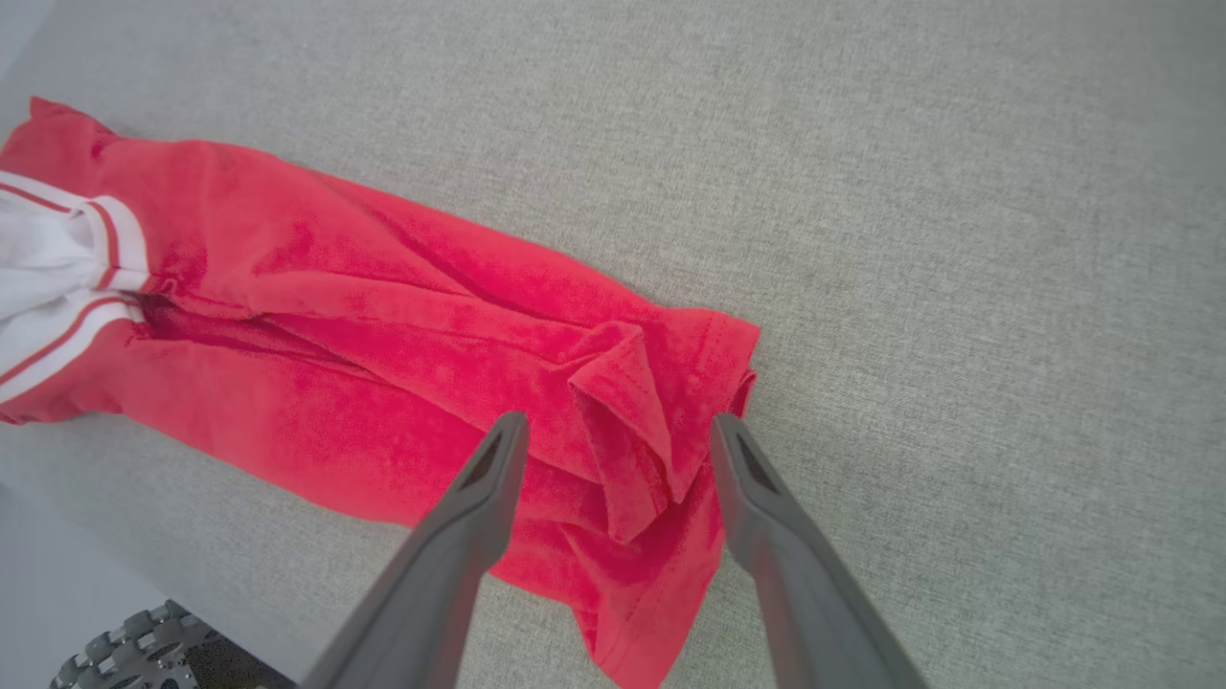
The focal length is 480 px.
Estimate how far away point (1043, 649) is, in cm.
13.9
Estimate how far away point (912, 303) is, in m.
0.17
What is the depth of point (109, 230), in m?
0.20
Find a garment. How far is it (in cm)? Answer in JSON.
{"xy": [382, 316], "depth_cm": 17.2}
